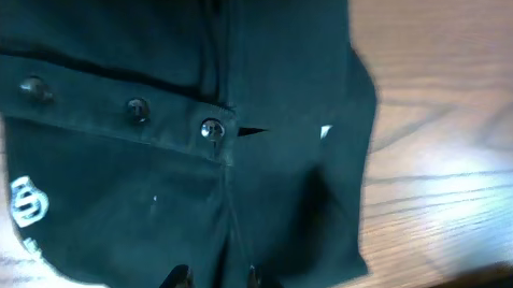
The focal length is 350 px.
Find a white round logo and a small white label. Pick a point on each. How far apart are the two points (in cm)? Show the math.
White round logo: pixel (26, 203), depth ≈ 20.7 cm
Small white label: pixel (325, 131), depth ≈ 25.6 cm
Difference in the image plane ≈ 19.8 cm
Depth difference = 25.6 - 20.7 = 4.9 cm
Straight-line distance = √(difference in the image plane² + depth difference²) = √(19.8² + 4.9²) = 20.4 cm
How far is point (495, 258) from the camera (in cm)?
38.3
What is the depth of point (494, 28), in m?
0.278
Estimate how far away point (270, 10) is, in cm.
20.9
